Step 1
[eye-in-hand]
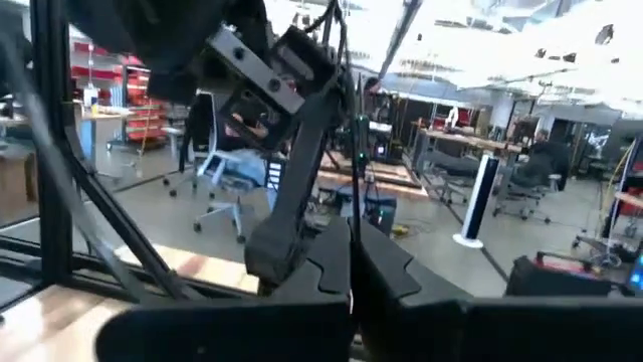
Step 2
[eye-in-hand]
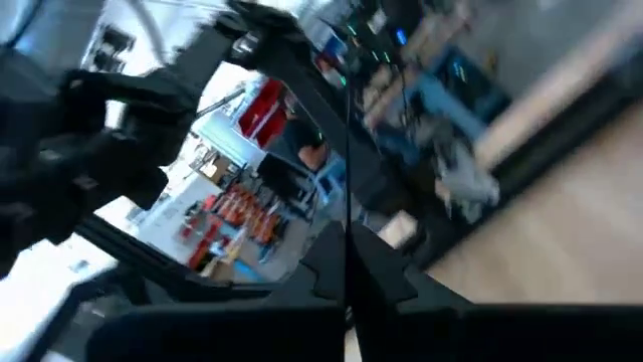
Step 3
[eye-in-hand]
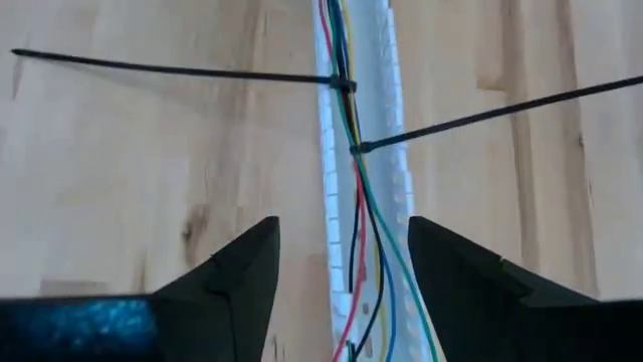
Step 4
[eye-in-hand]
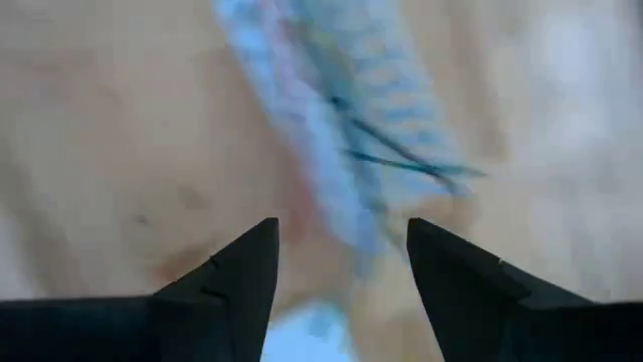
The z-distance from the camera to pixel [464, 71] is 0.6 feet.
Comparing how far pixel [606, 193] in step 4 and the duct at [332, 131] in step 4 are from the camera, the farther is pixel [606, 193] in step 4.
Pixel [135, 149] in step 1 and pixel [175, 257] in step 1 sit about 12.8 feet from each other.
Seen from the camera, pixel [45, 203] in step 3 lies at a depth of 0.7 feet.
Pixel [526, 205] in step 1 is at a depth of 13.6 feet.
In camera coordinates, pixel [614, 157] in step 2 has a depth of 1.0 feet.
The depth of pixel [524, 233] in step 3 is 0.7 feet.
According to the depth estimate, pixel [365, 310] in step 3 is 0.7 feet from the camera.
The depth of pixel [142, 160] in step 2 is 0.9 feet.
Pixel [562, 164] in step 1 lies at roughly 13.0 feet from the camera.
